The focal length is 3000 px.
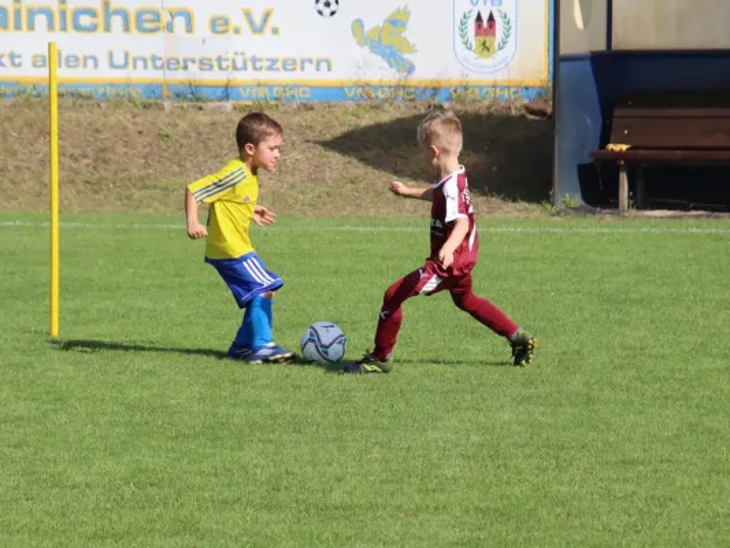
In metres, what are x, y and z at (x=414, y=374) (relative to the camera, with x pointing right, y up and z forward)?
(0.28, -0.58, 17.32)

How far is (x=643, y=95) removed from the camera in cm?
4233

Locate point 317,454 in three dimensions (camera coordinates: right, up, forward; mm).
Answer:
(-214, -804, 13389)

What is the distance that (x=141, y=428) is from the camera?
14.5 meters

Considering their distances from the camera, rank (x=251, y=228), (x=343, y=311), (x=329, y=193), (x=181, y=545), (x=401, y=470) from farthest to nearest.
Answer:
(x=329, y=193) → (x=251, y=228) → (x=343, y=311) → (x=401, y=470) → (x=181, y=545)

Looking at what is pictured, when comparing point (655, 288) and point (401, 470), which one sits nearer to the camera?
point (401, 470)

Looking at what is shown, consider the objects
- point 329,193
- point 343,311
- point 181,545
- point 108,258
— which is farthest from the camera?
point 329,193

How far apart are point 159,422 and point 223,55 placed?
33.2 metres

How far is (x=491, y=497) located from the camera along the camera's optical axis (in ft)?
39.3

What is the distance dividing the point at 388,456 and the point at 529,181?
30521mm

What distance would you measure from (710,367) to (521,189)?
991 inches

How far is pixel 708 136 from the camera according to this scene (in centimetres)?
4003

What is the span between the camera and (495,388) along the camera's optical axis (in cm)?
1644

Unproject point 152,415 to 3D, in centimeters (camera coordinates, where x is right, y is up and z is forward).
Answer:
(-106, -71, 1502)

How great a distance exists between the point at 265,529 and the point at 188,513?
512mm

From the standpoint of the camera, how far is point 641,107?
136ft

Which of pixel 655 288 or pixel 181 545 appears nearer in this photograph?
pixel 181 545

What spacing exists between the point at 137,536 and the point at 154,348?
326 inches

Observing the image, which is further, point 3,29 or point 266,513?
point 3,29

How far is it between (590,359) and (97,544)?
25.8 feet

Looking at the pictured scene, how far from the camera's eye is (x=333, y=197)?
139ft

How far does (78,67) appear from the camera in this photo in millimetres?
47807

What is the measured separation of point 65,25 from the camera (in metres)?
47.3
